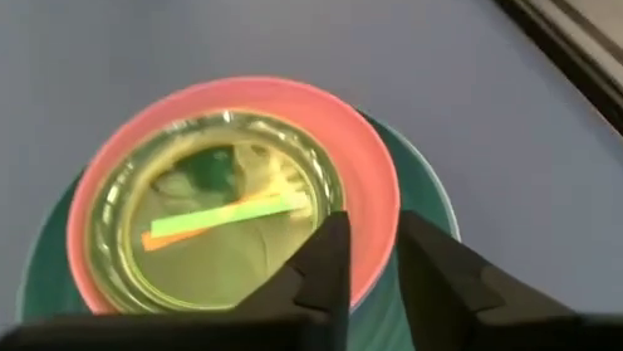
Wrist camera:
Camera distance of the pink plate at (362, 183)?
0.257 m or so.
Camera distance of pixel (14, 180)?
0.331 m or so.
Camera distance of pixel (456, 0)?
0.445 m or so.
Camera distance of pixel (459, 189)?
0.311 m or so.
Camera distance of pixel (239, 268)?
0.252 m or so.
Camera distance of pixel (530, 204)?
0.302 m or so.
